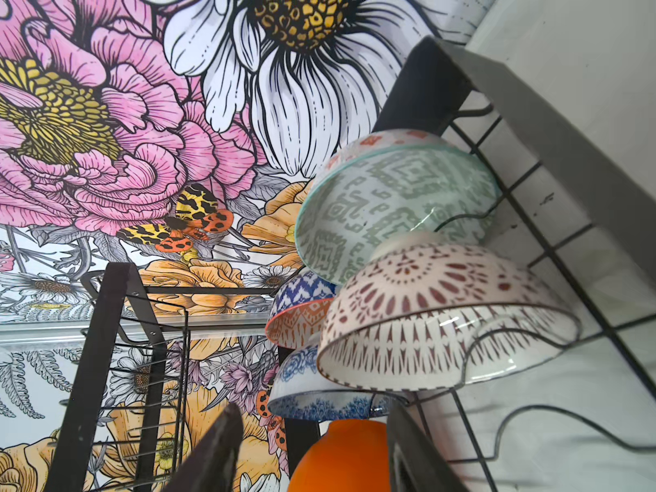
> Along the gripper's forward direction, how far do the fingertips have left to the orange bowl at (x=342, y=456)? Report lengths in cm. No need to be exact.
5 centimetres.
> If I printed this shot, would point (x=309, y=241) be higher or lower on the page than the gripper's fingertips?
Higher.
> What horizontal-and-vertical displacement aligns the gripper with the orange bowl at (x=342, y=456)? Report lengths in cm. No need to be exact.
Right by 2 centimetres; down by 11 centimetres.
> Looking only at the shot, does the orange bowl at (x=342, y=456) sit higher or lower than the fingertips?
Lower.
